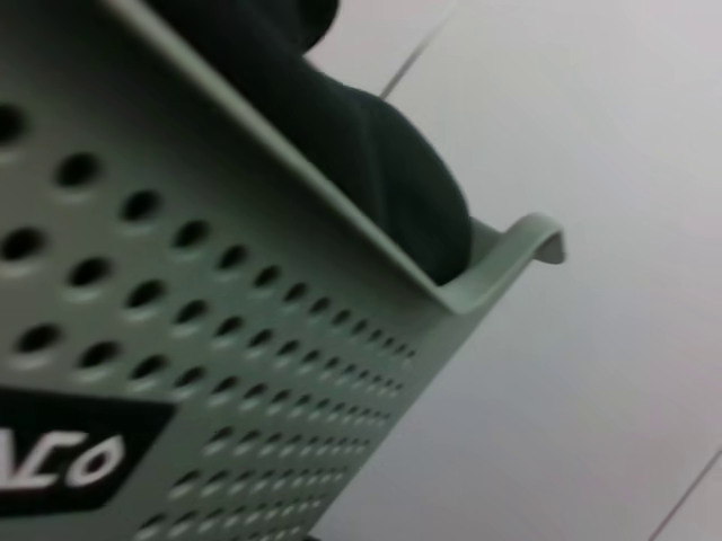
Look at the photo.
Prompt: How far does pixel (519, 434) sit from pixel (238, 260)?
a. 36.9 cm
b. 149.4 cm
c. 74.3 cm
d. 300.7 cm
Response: a.

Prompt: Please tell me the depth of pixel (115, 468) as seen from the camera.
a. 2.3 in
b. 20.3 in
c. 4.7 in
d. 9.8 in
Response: c.

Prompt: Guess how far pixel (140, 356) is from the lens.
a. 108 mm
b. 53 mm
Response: a.

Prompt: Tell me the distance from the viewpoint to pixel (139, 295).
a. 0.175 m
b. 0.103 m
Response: b.

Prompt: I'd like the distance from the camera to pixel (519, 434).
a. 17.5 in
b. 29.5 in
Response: a.

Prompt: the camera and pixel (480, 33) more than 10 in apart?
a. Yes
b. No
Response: a.

